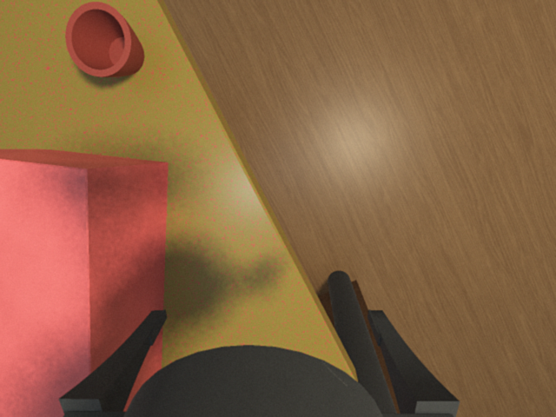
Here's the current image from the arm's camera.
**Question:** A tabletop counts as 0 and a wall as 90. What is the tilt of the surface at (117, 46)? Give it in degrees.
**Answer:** 0°

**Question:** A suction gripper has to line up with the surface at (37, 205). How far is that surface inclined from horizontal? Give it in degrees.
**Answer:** 0°

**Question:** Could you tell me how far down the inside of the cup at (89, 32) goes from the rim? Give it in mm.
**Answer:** 32mm

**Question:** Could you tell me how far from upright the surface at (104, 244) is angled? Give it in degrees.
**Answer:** 0°

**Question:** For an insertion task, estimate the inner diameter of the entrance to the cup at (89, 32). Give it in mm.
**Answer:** 41mm

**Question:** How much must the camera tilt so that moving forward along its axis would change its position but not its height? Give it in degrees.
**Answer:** 78°

